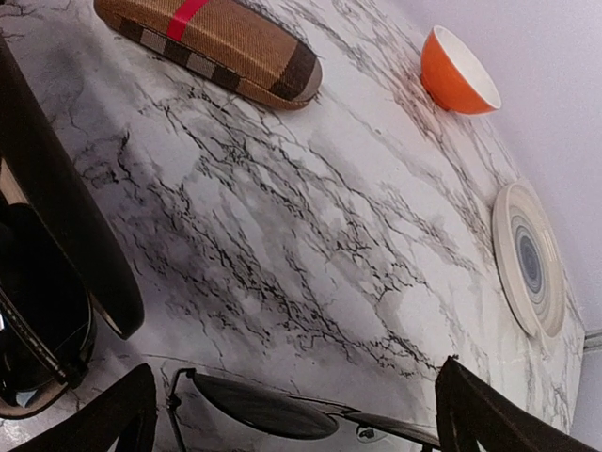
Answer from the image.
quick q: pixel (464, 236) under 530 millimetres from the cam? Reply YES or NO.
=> YES
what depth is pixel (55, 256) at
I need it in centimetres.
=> Approx. 8.6 centimetres
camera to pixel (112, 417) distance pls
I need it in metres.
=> Approx. 0.065 metres
